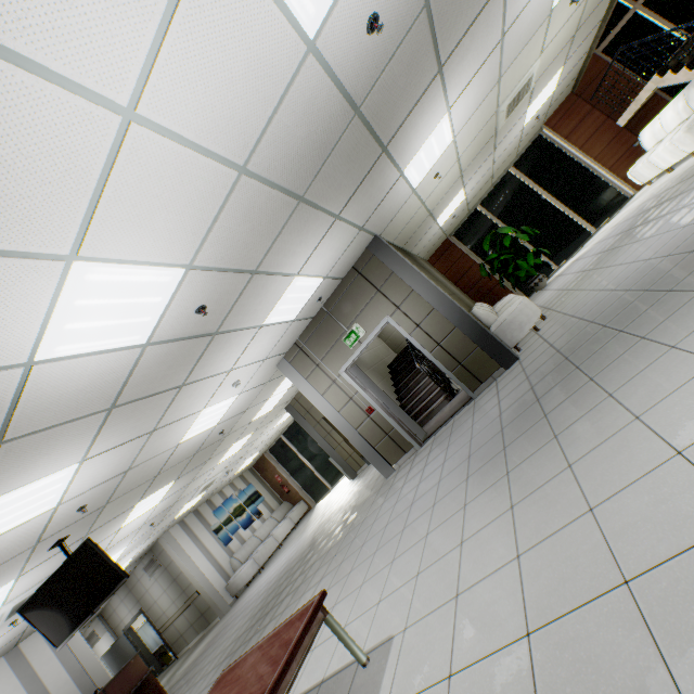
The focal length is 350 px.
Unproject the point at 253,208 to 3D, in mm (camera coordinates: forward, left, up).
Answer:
(3297, 891, 1314)

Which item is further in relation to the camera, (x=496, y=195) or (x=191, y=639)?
(x=191, y=639)

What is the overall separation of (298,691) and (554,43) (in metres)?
9.81

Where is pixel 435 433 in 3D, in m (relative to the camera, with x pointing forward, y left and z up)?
(6.61, -1.68, -1.64)

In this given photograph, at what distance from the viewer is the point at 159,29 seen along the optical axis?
1.78 m

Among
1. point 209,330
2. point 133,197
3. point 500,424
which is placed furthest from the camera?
point 209,330

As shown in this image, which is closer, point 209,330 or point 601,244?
point 209,330

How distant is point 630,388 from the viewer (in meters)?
2.44

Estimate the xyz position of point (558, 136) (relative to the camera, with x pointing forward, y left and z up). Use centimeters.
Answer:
(1015, -620, 617)

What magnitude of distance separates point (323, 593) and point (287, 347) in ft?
16.8

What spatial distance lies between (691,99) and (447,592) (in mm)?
9849

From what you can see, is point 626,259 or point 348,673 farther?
point 626,259

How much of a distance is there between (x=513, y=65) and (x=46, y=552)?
34.9 feet

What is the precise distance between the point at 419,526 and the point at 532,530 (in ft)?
5.73

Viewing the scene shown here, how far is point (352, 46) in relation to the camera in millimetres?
2787

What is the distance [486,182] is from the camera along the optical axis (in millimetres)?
10180

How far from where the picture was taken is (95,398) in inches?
141

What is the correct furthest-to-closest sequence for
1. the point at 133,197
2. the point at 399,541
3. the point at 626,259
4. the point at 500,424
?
the point at 626,259 > the point at 500,424 > the point at 399,541 > the point at 133,197

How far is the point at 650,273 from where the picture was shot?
390 centimetres

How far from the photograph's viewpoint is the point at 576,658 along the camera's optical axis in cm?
132

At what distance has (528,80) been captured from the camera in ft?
20.9

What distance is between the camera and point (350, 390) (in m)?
7.00

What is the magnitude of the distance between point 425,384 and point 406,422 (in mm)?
2276
